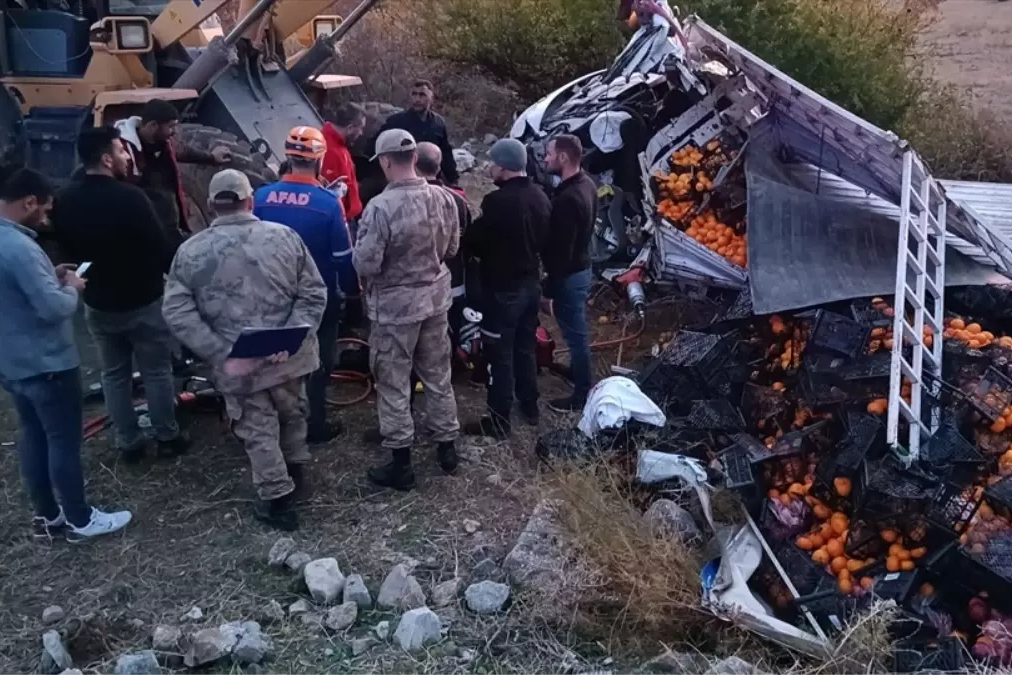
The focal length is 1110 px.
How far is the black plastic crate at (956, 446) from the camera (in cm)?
509.4
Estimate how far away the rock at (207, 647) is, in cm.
419.1
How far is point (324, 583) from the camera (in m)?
4.672
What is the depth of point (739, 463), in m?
5.289
